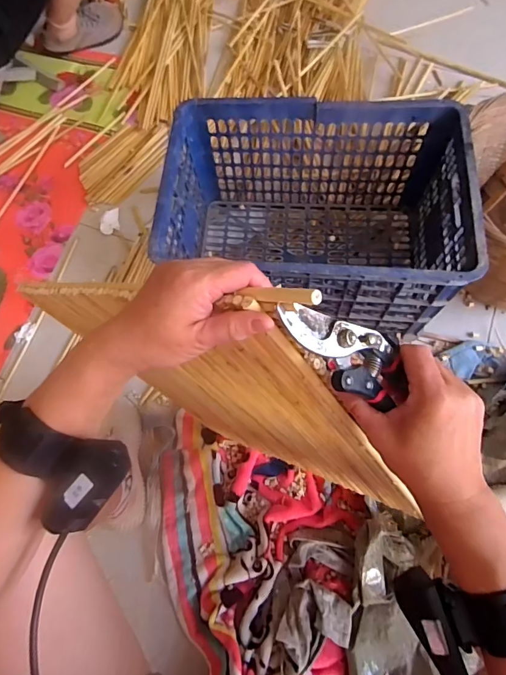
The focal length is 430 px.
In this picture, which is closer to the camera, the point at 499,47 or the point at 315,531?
the point at 315,531

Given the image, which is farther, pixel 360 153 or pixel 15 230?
pixel 15 230

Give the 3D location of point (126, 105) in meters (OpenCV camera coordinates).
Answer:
(-0.338, -0.618, 1.117)

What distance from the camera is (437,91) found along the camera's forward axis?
1136 mm

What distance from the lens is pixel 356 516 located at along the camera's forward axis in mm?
773

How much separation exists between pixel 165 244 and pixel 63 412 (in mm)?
443

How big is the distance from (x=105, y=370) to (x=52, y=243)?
82.2 centimetres

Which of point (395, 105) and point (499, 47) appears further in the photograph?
point (499, 47)

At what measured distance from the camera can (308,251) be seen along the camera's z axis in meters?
0.950

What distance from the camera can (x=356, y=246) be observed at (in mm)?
959

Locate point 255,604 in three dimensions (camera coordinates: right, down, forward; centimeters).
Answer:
(0.3, 43.9, 71.1)

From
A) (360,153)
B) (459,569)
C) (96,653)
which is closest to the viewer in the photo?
(459,569)

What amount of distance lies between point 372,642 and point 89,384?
65.3 cm

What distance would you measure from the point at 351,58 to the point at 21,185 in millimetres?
940

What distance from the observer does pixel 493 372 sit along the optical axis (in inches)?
33.69

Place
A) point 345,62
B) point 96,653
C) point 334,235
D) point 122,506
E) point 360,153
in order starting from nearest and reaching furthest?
point 96,653, point 122,506, point 360,153, point 334,235, point 345,62

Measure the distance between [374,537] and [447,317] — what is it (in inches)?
19.61

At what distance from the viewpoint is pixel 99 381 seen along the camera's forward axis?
0.994 feet

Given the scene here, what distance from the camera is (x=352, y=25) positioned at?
1188 mm

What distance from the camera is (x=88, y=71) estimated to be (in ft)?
3.889

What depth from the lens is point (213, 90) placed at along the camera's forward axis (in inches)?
45.31

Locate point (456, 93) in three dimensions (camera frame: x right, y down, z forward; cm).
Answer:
(53.6, -64.2, 111.0)

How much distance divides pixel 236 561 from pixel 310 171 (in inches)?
29.95
